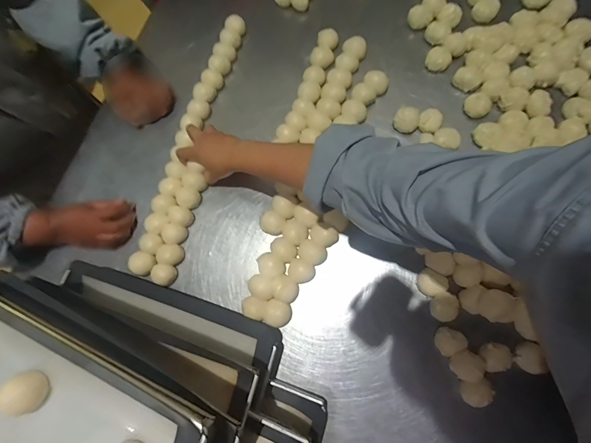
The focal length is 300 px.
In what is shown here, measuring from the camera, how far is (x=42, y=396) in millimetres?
311

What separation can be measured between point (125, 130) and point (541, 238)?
27.44 inches

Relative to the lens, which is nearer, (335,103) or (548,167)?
(548,167)

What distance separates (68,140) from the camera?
2.073 feet

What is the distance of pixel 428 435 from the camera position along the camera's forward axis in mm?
442

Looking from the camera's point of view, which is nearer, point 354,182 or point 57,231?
point 354,182

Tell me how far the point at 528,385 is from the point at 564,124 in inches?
15.65

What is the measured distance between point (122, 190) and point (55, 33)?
309 mm

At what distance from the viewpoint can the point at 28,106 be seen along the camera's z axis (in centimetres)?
55.0

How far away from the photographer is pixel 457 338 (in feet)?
1.454

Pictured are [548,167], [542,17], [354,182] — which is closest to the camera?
[548,167]

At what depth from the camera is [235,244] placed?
1.799 ft

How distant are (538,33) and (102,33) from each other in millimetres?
781

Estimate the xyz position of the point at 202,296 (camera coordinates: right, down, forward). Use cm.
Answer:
(-16.4, 13.3, 53.6)

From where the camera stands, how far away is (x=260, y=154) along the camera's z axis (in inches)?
17.35

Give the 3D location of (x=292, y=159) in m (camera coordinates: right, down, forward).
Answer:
(-0.004, -0.085, 0.418)

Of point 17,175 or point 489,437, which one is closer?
point 489,437

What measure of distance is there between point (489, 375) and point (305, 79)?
0.583 metres

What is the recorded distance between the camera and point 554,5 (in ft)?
1.672

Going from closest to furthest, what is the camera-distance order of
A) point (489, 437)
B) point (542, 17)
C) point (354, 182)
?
point (354, 182), point (489, 437), point (542, 17)

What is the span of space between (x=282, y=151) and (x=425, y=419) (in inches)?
17.45

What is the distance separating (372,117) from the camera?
577mm

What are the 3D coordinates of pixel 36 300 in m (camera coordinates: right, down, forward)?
(-0.319, 0.097, 0.374)
